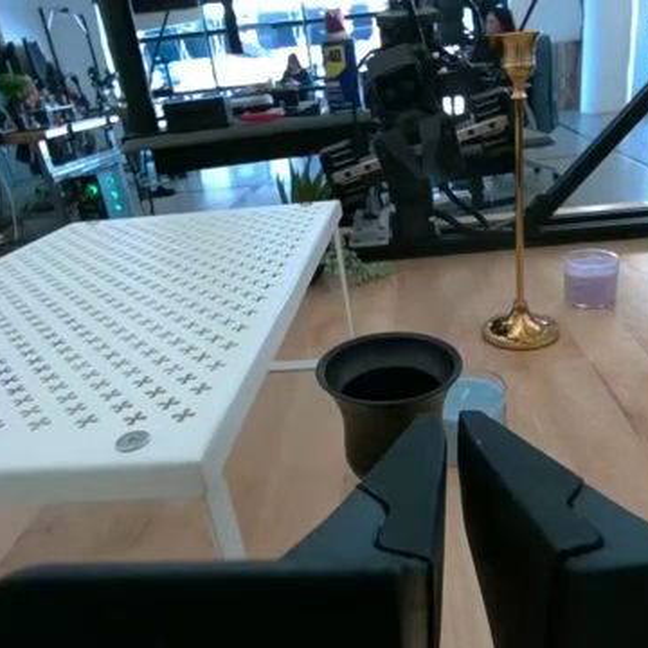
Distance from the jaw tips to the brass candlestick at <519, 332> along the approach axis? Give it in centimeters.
37.2 centimeters
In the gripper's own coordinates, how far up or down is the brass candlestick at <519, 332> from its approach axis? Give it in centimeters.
down 11.6 centimeters
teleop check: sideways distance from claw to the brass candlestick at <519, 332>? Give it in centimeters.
right 9.9 centimeters
